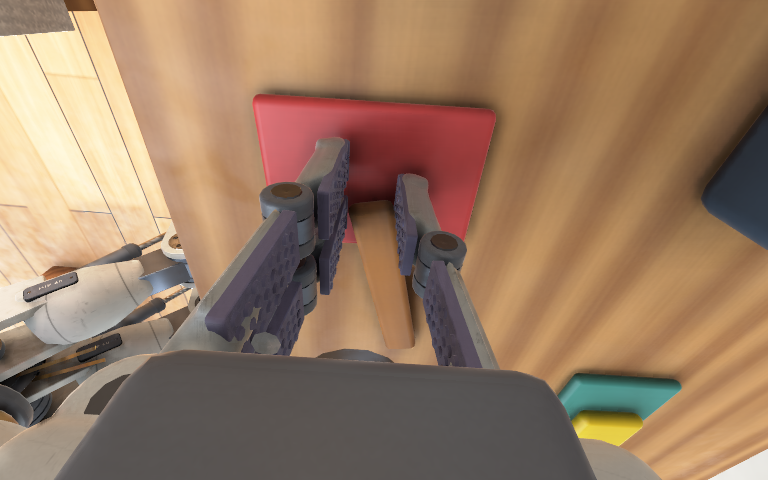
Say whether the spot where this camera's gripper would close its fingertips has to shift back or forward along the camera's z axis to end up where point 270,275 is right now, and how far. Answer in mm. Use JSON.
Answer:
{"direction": "back", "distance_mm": 59}

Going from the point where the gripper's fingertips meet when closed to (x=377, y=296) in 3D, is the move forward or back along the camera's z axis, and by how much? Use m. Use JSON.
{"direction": "forward", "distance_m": 0.058}

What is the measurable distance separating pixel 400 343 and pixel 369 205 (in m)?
0.119

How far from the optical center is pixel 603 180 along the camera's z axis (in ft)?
0.524

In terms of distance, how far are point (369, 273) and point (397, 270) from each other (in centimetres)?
1.6

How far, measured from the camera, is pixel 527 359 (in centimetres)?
25.1

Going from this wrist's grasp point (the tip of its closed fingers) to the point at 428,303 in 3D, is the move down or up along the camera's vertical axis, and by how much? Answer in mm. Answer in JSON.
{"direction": "down", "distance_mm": 32}

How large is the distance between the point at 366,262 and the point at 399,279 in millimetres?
23

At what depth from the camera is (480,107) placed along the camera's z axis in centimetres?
14.0

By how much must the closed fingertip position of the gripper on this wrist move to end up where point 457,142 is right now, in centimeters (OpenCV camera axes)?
(3.8, -3.0, 0.9)

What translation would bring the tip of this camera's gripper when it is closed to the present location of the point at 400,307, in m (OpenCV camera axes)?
(0.016, 0.055, 0.064)

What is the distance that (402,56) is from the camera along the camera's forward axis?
129mm

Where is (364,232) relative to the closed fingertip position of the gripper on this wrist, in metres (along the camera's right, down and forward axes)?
(-0.004, 0.009, 0.024)

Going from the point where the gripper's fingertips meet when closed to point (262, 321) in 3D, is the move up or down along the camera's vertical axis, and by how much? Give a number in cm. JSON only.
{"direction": "down", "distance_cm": 3.1}

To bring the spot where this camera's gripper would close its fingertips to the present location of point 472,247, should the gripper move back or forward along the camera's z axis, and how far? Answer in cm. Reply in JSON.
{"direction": "forward", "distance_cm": 5.4}

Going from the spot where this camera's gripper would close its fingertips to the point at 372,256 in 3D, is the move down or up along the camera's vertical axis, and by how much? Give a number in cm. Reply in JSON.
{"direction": "down", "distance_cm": 2.2}

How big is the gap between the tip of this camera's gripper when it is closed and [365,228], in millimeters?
24

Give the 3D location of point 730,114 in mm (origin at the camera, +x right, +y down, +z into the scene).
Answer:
(153, -55, 141)

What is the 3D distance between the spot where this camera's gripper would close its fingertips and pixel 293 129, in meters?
0.049

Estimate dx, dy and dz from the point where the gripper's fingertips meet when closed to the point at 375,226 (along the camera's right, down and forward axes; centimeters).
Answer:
(0.2, 0.6, 2.1)
